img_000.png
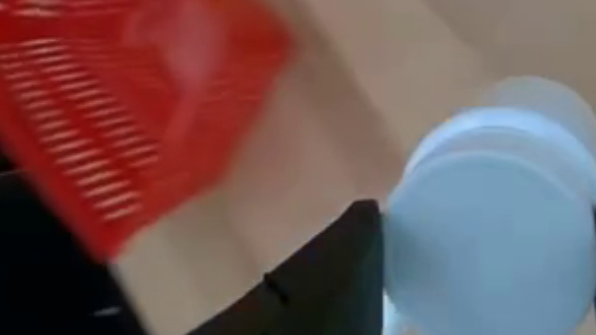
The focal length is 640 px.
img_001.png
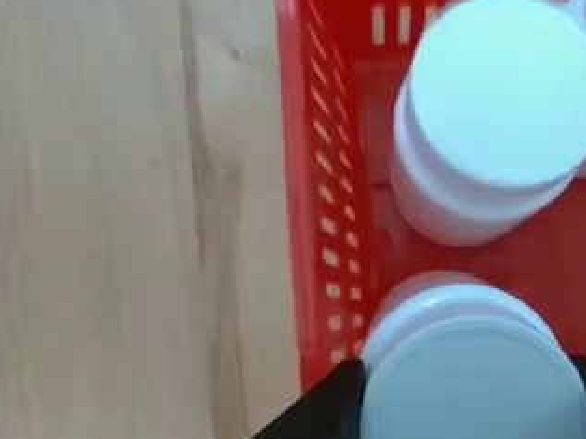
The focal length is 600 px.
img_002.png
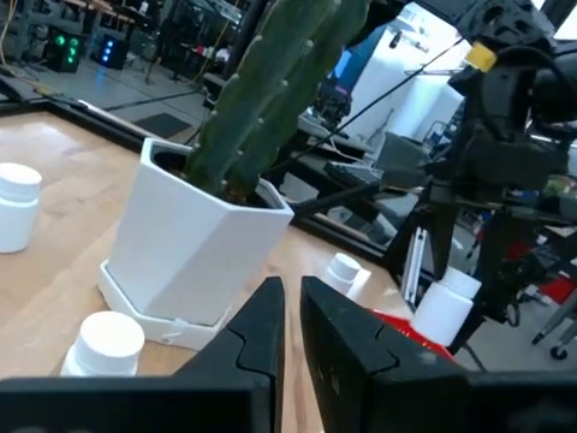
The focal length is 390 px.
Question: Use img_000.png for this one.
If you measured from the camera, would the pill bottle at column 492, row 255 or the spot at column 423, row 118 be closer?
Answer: the pill bottle at column 492, row 255

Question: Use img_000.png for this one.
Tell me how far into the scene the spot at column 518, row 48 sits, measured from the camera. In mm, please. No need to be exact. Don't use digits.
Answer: two hundred twelve millimetres

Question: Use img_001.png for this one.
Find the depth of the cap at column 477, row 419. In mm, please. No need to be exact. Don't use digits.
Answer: eighty-five millimetres

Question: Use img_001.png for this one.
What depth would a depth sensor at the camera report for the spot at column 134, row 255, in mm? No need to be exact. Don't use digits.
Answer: one hundred eighty-two millimetres

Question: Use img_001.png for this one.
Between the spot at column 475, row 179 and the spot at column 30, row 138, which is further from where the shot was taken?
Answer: the spot at column 30, row 138

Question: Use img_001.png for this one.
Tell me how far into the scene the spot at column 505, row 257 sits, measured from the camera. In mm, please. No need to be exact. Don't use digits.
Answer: one hundred sixty-five millimetres

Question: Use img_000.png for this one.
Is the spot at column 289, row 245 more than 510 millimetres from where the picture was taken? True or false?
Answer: false

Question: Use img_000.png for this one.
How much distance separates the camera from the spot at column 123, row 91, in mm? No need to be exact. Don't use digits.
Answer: three hundred thirty-two millimetres

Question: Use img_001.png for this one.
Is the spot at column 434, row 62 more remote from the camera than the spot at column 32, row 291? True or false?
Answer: false

